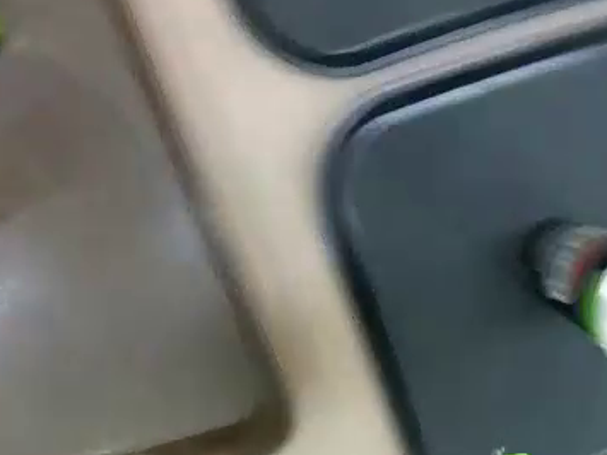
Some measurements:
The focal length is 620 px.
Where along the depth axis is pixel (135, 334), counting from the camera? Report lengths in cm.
about 35.3 cm
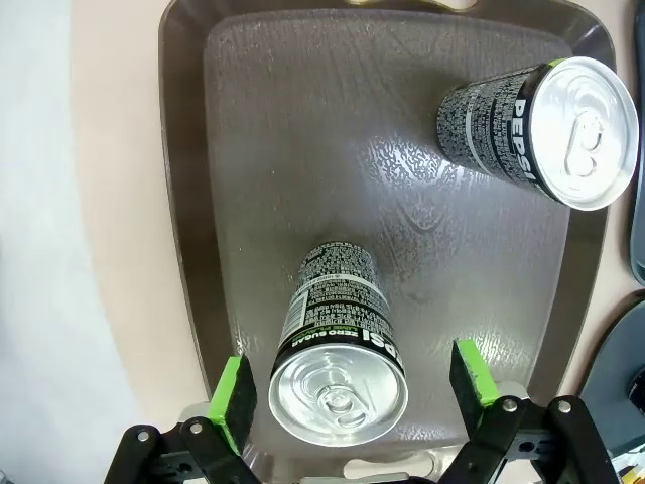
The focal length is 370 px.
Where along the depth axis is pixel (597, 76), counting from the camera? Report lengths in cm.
about 8.6 cm
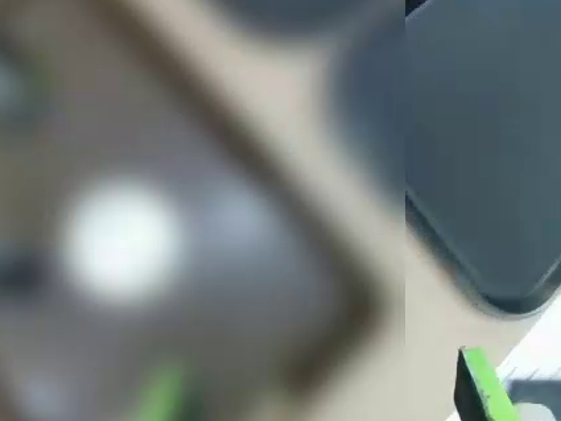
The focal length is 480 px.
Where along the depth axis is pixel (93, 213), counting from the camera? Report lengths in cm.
about 31.7 cm
